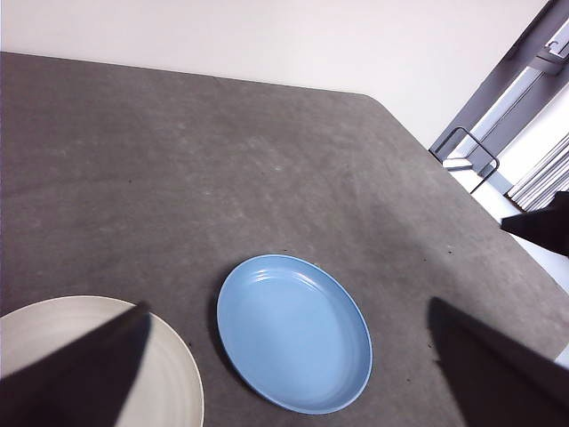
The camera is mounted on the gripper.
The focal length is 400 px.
For the blue plate located at (294, 333) versus the white plate located at (169, 376), the deeper object is the blue plate.
The blue plate located at (294, 333) is roughly twenty centimetres across.
The distance from the blue plate located at (294, 333) to the white plate located at (169, 376) is fifteen centimetres.
